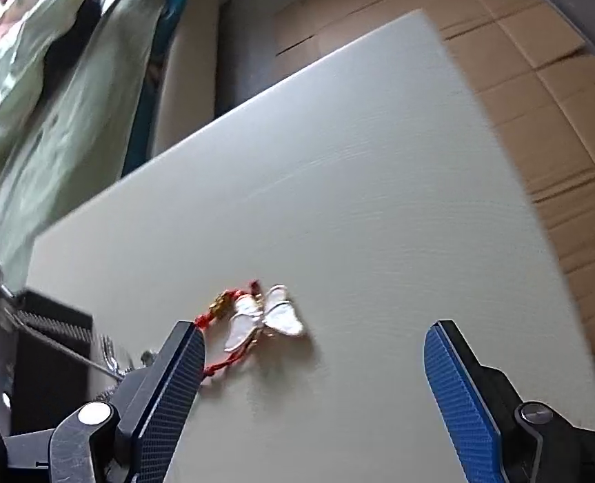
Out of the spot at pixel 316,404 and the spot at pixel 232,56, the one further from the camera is the spot at pixel 232,56.
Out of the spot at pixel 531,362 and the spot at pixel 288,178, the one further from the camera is the spot at pixel 288,178.
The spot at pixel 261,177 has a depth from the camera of 245 mm.
